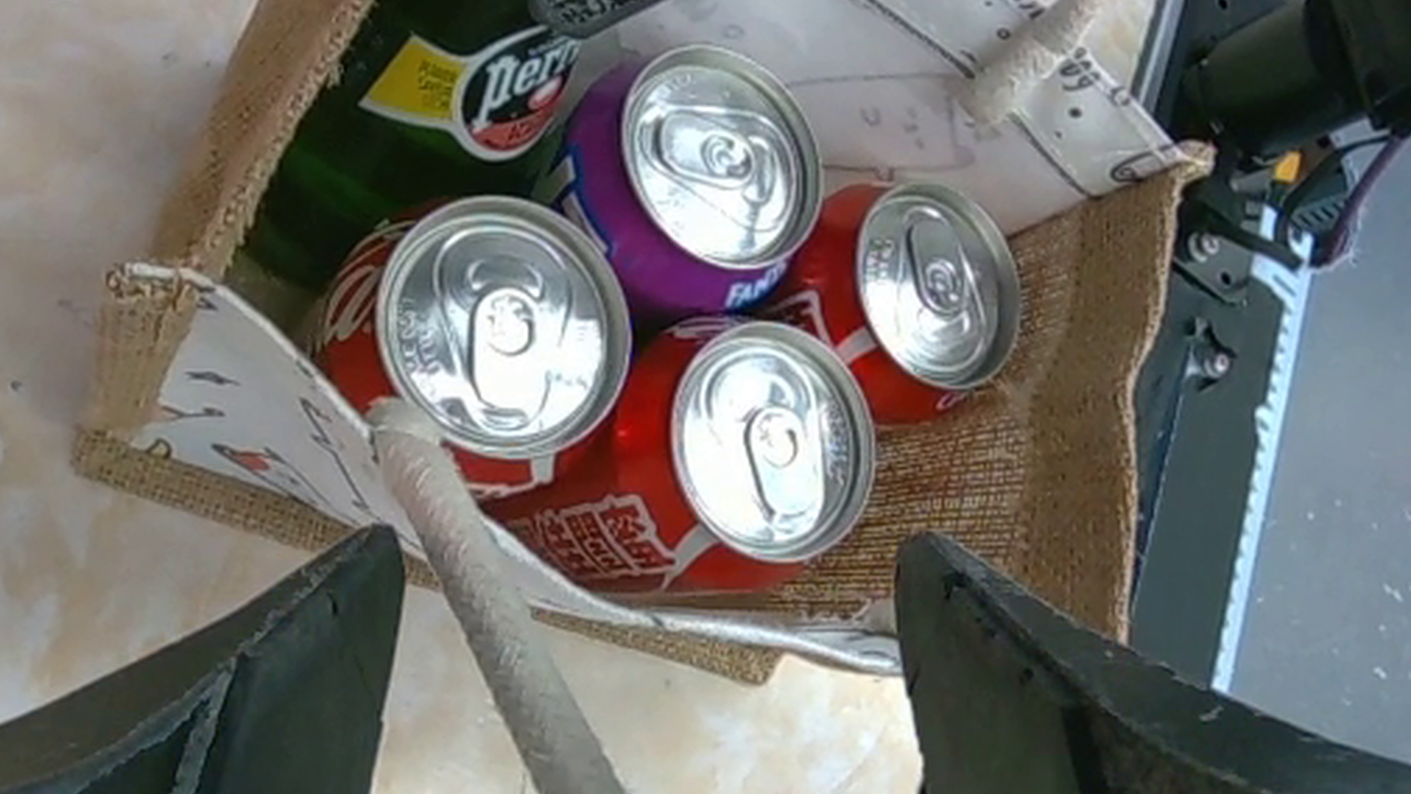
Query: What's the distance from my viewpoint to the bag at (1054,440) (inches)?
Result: about 9.9 inches
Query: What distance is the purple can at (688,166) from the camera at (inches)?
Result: about 9.6 inches
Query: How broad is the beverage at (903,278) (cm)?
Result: about 5.8 centimeters
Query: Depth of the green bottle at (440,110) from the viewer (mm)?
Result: about 219 millimeters
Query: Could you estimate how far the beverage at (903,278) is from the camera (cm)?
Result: about 26.4 centimeters
